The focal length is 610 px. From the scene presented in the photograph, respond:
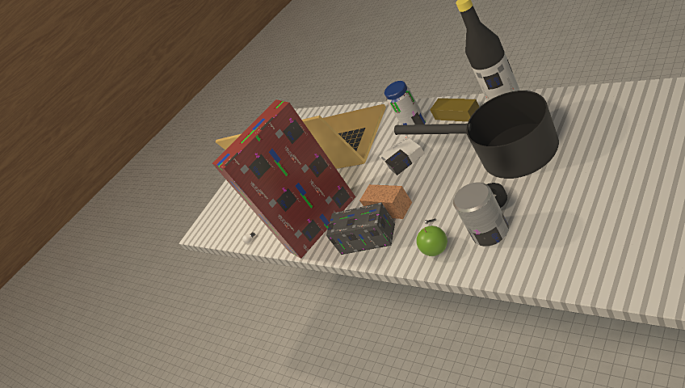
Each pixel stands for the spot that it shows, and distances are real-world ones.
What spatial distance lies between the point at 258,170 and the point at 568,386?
1107 mm

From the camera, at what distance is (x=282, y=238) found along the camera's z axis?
139.0cm

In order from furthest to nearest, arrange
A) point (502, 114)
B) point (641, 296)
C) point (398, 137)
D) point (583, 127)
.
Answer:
point (398, 137) > point (502, 114) > point (583, 127) > point (641, 296)

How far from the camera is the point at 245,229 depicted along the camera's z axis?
1619mm

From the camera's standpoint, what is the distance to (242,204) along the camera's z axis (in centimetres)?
171.1

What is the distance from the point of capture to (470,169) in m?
1.345

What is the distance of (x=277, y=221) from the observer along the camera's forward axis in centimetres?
135.3

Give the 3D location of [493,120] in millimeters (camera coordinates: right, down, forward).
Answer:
(336, -162, 1349)

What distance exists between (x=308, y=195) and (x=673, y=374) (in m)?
1.094

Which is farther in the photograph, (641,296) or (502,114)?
(502,114)

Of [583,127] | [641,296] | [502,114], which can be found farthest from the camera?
[502,114]

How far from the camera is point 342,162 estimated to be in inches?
61.61

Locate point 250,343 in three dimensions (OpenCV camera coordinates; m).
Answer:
(-0.376, 0.611, 2.491)

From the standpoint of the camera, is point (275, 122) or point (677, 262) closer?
point (677, 262)

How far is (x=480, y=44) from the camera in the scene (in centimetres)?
128.0

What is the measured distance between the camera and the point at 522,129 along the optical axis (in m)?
1.344

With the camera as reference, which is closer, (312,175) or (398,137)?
(312,175)

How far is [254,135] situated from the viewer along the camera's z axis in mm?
1275

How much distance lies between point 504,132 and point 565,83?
144.0 centimetres

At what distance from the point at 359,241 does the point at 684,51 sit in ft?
6.051

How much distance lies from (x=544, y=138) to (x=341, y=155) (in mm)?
521

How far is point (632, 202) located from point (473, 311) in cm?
106.0

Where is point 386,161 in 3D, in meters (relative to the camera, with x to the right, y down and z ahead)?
(0.106, -0.079, 1.471)
